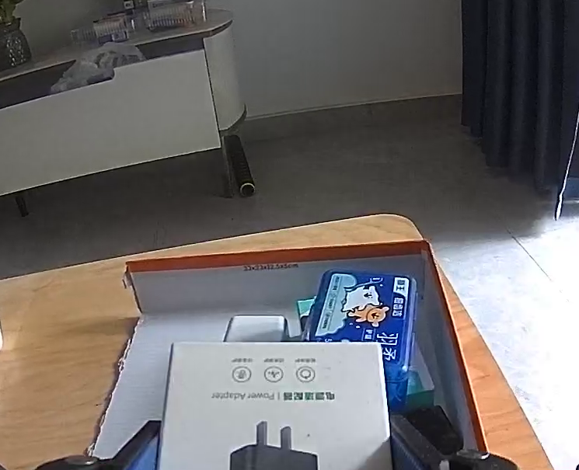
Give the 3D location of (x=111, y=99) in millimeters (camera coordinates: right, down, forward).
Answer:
(-352, -278, 1107)

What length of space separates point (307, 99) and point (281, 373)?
155.3 cm

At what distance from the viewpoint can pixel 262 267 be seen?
0.397 meters

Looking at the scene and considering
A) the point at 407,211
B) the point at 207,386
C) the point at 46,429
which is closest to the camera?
the point at 207,386

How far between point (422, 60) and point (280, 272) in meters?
1.345

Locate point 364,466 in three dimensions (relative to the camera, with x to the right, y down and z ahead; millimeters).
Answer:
(15, 46, 109)

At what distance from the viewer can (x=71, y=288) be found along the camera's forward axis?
0.470 m

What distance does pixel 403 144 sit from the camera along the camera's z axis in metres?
1.537

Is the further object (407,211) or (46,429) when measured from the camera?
(407,211)

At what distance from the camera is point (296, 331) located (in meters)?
0.382

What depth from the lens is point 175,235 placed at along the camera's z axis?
1.255 meters

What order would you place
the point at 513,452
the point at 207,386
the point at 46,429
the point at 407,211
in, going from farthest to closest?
the point at 407,211 > the point at 46,429 > the point at 513,452 > the point at 207,386

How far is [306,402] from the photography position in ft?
0.394

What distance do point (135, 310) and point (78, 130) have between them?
812mm

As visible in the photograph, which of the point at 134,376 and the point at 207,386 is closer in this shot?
the point at 207,386

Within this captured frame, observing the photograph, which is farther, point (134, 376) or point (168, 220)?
point (168, 220)

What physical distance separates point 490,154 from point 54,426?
1238mm

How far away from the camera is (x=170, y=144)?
1.187 m

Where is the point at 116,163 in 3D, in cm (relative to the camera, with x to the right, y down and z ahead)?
(-36.5, -15.6, 119.0)

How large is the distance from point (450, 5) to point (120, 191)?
40.47 inches

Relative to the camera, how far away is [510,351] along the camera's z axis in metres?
0.848

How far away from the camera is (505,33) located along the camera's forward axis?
1193 mm

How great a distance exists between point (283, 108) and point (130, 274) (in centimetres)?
128.6
